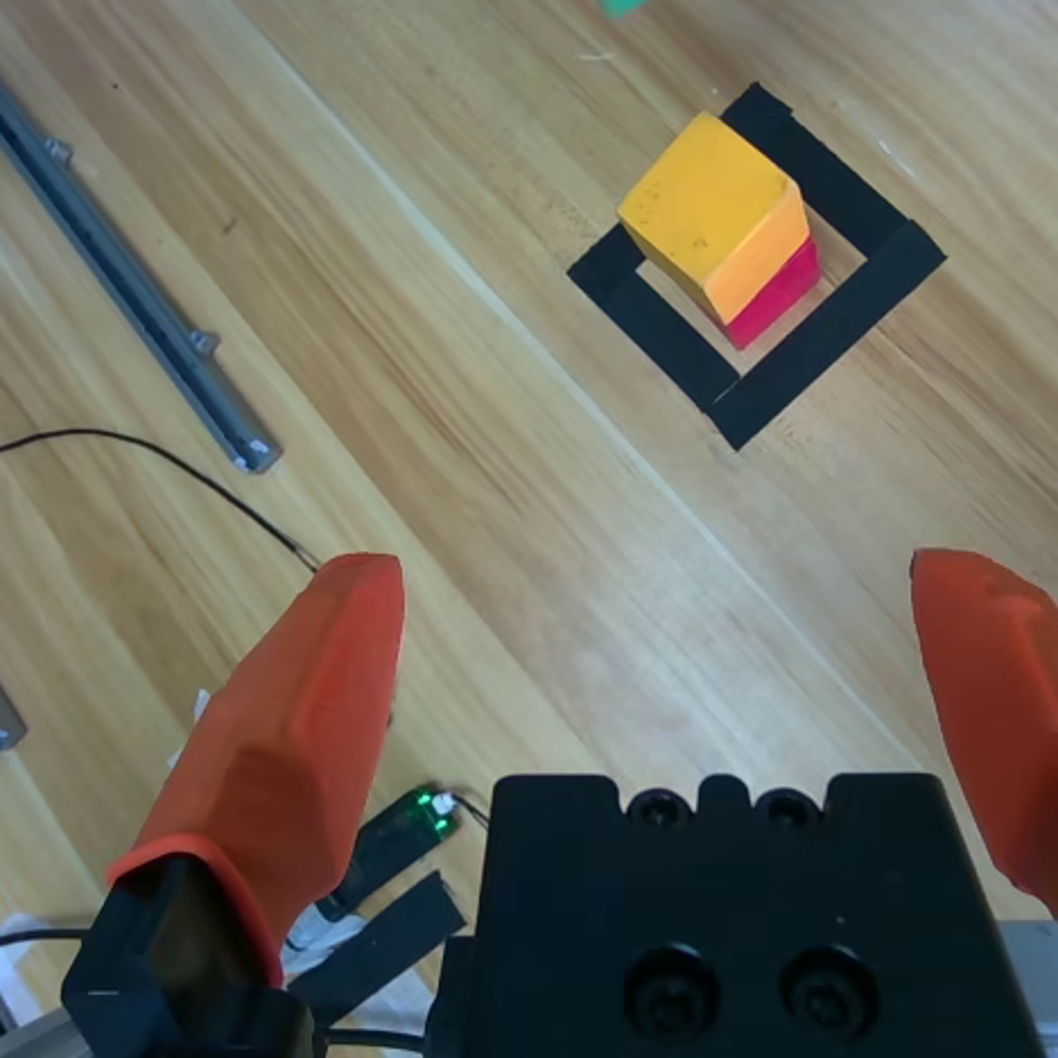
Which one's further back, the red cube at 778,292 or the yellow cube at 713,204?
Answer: That's the red cube.
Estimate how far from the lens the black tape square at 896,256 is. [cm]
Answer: Approximately 32.2 centimetres.
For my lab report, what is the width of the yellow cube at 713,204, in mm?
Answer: Just about 50 millimetres.
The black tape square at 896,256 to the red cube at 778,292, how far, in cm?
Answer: Roughly 5.1 centimetres.
